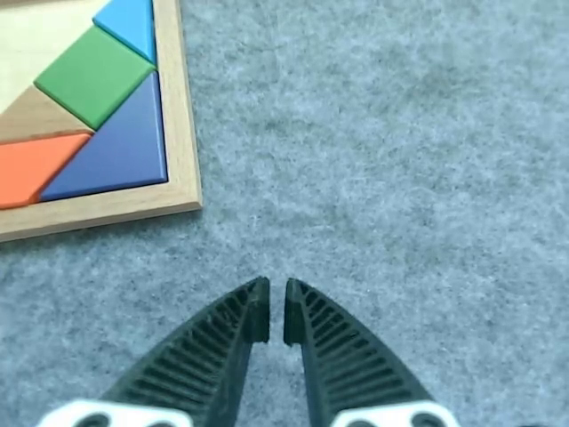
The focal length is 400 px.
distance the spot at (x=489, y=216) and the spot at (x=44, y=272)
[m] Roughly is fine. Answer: 0.17 metres
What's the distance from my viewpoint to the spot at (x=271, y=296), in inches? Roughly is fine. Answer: 6 inches
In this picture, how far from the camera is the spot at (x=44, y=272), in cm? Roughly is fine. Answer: 15 centimetres
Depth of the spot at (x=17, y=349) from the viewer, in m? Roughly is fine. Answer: 0.14 metres
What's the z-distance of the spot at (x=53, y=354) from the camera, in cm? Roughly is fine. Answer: 14 centimetres
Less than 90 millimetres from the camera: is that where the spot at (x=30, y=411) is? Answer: No
